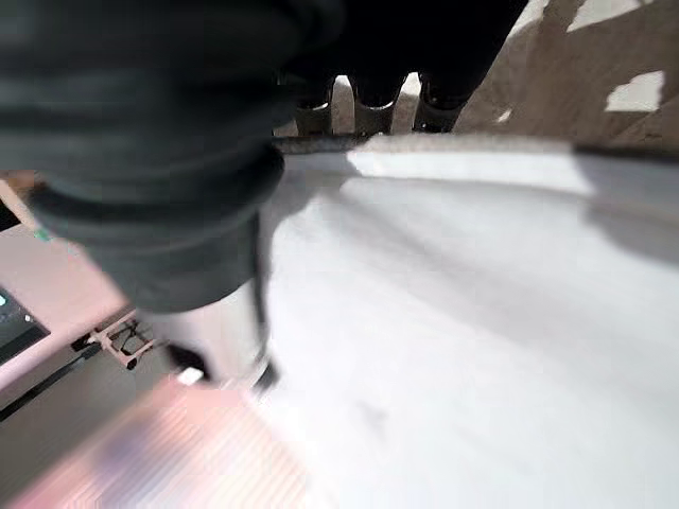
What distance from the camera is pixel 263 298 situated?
0.427 feet

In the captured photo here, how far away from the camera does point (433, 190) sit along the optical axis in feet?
0.290

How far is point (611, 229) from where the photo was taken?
0.076 m

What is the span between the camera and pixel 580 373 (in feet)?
0.285

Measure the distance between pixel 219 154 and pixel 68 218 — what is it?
38 mm

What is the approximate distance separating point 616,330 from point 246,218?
0.096 meters

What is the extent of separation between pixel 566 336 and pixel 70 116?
0.119 metres

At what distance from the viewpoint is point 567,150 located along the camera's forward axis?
7.2cm

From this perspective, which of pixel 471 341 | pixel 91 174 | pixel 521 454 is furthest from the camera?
pixel 521 454

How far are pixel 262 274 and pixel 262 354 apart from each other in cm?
4.4

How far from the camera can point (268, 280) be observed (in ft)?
0.412

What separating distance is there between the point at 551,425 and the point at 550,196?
6.7cm

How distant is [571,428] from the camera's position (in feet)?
0.300

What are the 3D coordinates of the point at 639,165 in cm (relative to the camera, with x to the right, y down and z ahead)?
(6.7, -2.2, 7.1)

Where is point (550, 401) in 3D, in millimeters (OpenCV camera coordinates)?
(62, 36, 92)

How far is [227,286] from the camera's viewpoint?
0.361 feet

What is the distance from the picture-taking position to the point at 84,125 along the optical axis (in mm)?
60

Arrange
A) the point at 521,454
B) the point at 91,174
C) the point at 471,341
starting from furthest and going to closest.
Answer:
the point at 521,454 → the point at 471,341 → the point at 91,174

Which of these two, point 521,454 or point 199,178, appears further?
point 521,454

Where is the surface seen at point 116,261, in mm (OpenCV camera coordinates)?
(-57, -3, 92)

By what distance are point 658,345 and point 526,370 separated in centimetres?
2.9

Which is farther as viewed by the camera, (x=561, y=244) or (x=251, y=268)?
(x=251, y=268)

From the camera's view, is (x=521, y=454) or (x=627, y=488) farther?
(x=521, y=454)
